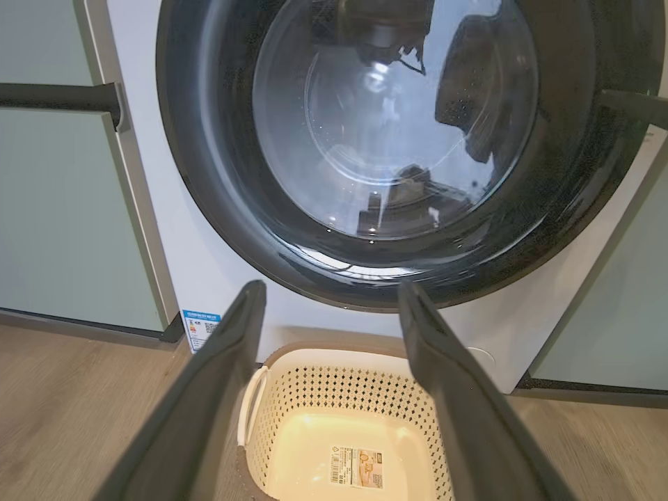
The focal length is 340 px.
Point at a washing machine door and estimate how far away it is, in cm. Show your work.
Position in the image: (202, 161)
Opposite edges: (173, 155), (633, 155)
Apparent size = 633 - 173 = 460 px
Real size ≈ 48.0 cm
Distance from the camera = focal length · real size / apparent size = 340 · 48.0 / 460 = 35.5 cm
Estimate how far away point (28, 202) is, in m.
0.487
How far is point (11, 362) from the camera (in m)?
0.649
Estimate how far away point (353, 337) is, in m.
0.565
